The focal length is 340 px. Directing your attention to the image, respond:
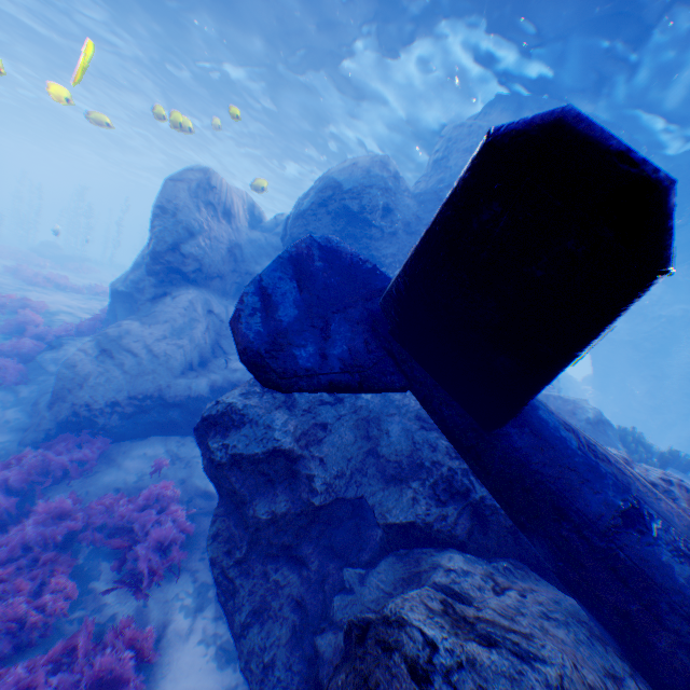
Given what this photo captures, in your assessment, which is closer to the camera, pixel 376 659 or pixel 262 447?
pixel 376 659

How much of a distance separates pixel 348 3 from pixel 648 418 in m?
27.2

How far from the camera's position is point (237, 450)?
466 centimetres

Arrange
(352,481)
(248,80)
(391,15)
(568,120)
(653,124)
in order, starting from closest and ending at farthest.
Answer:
1. (568,120)
2. (352,481)
3. (391,15)
4. (653,124)
5. (248,80)

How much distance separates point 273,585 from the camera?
15.4 ft

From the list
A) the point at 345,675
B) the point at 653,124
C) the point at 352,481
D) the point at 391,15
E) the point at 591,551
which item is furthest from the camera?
the point at 653,124

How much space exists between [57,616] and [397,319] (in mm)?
6712

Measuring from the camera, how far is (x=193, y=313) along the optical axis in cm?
987

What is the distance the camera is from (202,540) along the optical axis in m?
6.77

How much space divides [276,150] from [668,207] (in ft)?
91.4

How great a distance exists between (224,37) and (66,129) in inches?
1314

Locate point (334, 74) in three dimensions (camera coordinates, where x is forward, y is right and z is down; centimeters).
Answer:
(1465, -43, -1147)

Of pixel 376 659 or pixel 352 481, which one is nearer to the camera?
pixel 376 659

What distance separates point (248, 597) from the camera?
462cm

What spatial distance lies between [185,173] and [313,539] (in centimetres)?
1045

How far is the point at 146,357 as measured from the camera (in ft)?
29.1

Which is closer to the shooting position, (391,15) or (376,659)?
(376,659)

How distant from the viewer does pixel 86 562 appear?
609 cm

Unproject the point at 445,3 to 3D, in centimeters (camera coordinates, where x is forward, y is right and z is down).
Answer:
(1005, 294, -994)

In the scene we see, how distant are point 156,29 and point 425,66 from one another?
39.3ft

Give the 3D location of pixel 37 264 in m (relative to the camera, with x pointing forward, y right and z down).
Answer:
(23.97, -21.38, -5.58)

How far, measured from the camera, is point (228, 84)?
1788 cm

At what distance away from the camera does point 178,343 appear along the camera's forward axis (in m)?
9.16
